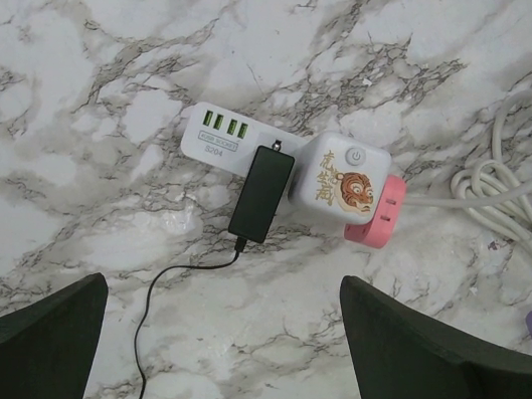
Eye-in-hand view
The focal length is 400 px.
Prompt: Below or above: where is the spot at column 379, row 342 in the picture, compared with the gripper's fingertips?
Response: Below.

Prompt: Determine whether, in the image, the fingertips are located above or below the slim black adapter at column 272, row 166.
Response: Below.

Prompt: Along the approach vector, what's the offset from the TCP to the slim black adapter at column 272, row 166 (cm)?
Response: About 14.7cm.

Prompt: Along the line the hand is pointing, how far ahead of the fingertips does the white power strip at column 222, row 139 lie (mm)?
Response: About 197mm.

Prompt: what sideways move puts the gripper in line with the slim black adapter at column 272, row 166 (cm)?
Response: Right by 3.0cm.

